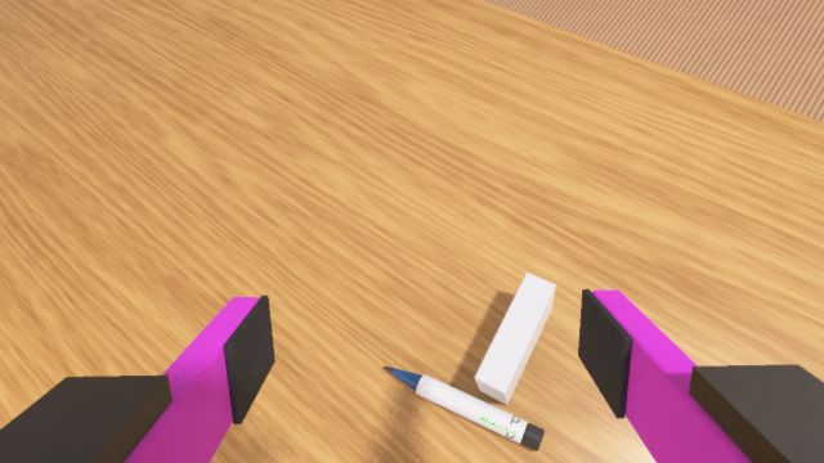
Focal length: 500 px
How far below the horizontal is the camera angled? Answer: 61°.
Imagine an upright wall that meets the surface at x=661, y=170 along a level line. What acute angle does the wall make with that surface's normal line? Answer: 0°.
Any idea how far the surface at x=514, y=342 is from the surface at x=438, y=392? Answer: 6 centimetres.
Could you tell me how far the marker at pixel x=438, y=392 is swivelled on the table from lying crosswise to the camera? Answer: 26°.
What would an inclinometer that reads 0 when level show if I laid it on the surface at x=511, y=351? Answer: 0°.
